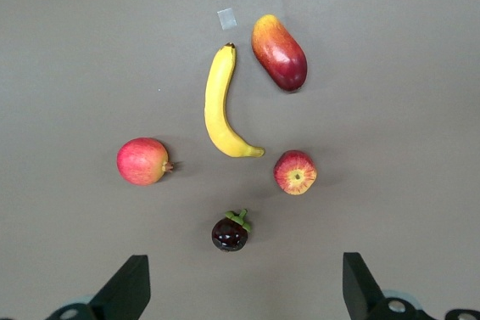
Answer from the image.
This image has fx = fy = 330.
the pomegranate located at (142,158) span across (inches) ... 3.0
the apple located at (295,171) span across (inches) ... 2.5
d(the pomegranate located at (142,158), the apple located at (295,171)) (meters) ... 0.237
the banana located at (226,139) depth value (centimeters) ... 53.6
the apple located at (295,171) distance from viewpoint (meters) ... 0.515
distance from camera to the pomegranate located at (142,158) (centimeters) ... 50.6
